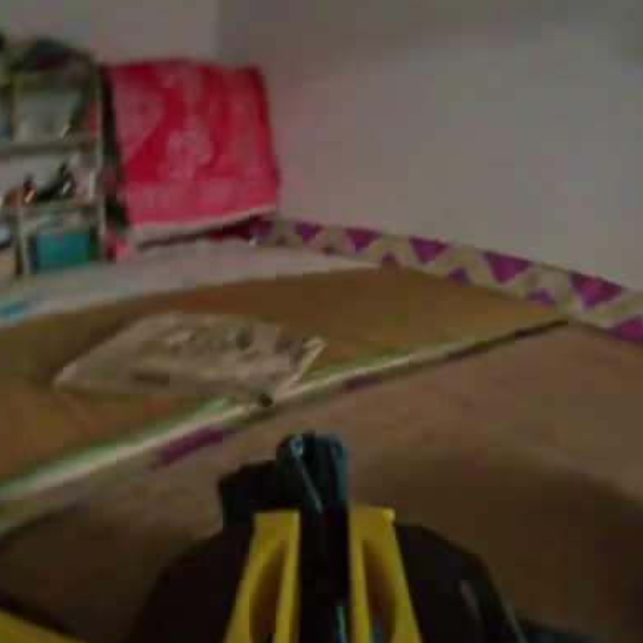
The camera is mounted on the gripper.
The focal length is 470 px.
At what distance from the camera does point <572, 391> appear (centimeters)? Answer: about 120.8 centimeters
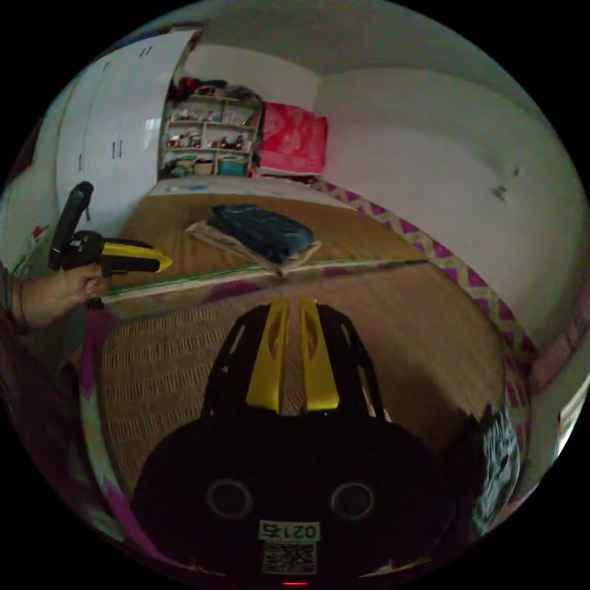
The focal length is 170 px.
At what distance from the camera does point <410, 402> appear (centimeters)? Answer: about 42.4 centimeters
